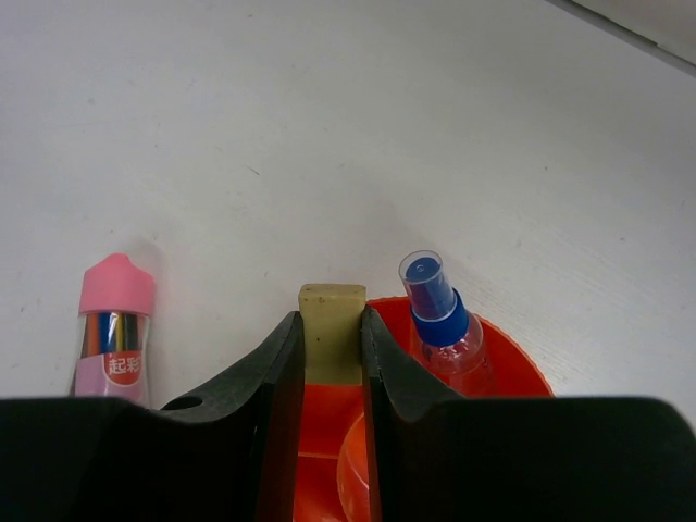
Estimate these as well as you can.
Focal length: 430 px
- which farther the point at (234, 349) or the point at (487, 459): The point at (234, 349).
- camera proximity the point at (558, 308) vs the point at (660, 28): The point at (558, 308).
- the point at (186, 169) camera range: 32.5 cm.
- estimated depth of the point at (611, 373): 28.8 cm.
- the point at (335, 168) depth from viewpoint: 32.6 cm.
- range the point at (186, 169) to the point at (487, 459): 33.5 cm.
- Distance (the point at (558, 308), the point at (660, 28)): 25.8 cm.
